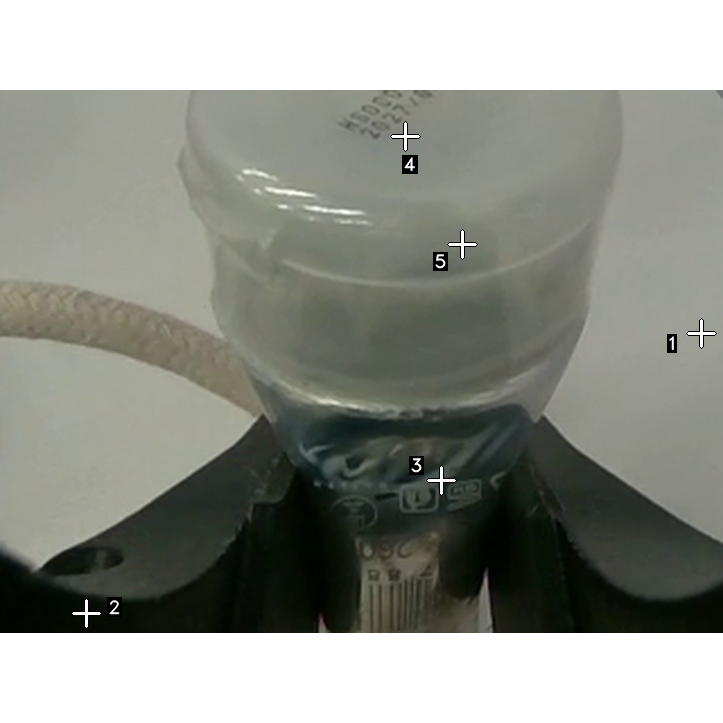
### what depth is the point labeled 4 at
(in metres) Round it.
~0.09 m

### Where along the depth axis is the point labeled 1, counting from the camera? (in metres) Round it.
~0.40 m

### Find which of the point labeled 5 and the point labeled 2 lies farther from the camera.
the point labeled 5

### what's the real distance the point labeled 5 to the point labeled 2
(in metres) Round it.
~0.05 m

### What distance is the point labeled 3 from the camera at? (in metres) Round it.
~0.10 m

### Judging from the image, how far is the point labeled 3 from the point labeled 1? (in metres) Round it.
~0.34 m

